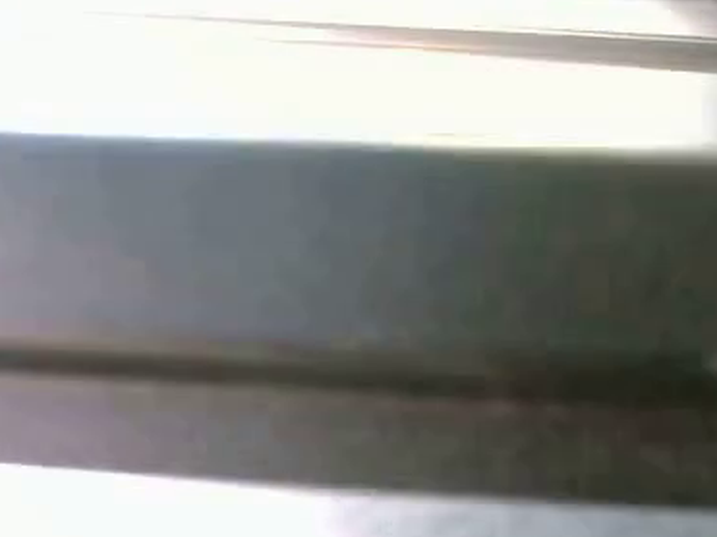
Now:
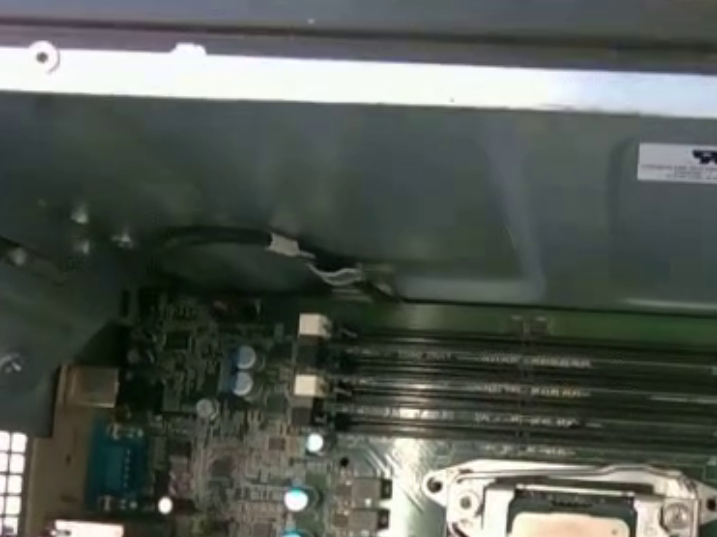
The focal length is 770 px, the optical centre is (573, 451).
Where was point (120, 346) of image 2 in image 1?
out of view
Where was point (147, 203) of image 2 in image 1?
out of view
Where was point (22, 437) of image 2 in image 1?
out of view
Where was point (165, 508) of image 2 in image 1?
out of view
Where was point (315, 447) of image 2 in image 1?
out of view
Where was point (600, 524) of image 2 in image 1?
out of view
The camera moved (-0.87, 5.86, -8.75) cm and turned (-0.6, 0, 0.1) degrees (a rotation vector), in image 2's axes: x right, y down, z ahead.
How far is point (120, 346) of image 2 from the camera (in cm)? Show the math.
Match in image 1: out of view, so can't triangulate
Estimated depth ≈ 26.2 cm
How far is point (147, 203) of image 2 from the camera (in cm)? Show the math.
Match in image 1: out of view, so can't triangulate
Estimated depth ≈ 19.3 cm
